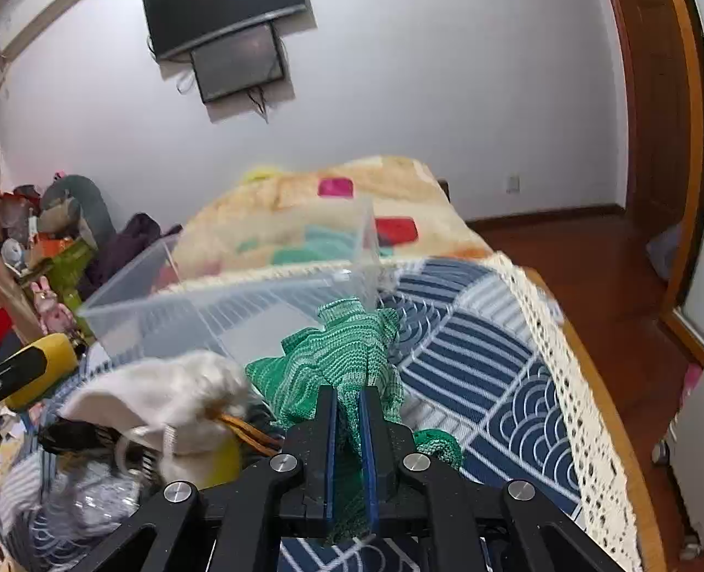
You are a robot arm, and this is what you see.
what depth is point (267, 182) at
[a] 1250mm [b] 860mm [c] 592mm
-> b
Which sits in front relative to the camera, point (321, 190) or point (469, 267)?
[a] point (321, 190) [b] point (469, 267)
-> b
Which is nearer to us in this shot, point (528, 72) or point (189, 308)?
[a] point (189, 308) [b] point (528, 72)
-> a
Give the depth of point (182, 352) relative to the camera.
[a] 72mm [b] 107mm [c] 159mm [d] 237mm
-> d
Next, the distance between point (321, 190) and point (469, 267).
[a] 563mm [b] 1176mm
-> a
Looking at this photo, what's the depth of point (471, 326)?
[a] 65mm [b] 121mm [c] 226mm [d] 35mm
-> c
